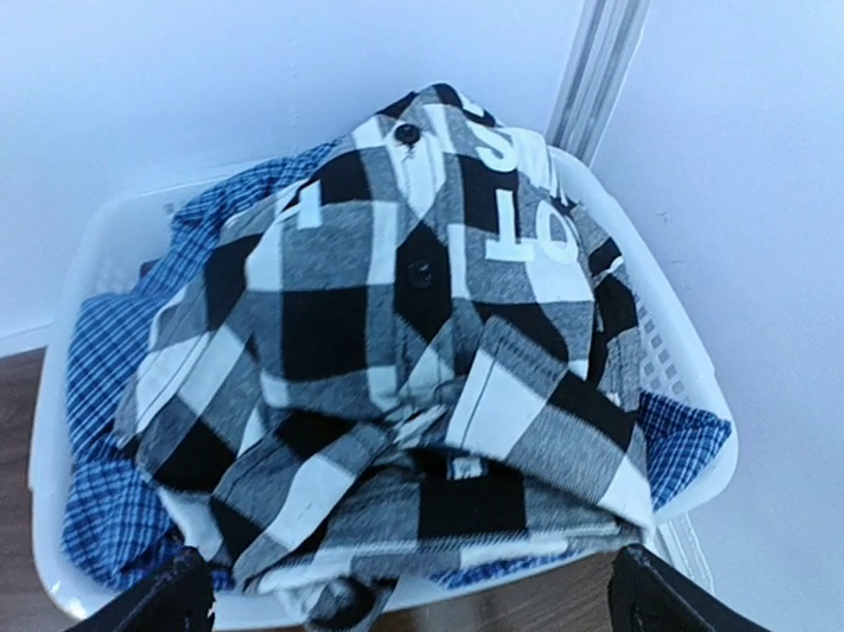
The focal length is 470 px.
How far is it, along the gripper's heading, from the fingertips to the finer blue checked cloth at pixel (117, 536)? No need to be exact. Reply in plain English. The gripper's remaining advance to be level with the finer blue checked cloth at pixel (117, 536) is 0.04 m.
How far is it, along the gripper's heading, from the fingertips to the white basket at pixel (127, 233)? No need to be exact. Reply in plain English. The gripper's remaining advance to be level with the white basket at pixel (127, 233) is 0.21 m.
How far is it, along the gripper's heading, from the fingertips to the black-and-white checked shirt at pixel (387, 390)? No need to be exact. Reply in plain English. The gripper's remaining advance to be level with the black-and-white checked shirt at pixel (387, 390) is 0.11 m.
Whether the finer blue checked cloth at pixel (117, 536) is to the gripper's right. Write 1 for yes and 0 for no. 0
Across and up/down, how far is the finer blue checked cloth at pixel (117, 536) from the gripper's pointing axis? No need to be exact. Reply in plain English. To line the gripper up with the finer blue checked cloth at pixel (117, 536) in its own frame, it should move 0.12 m left and 0.05 m down.
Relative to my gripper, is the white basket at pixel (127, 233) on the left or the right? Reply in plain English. The white basket at pixel (127, 233) lies to the gripper's left.
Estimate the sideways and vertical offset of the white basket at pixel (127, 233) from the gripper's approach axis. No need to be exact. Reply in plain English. To line the gripper up with the white basket at pixel (127, 233) in its own frame, it should move 0.18 m left and 0.04 m up.
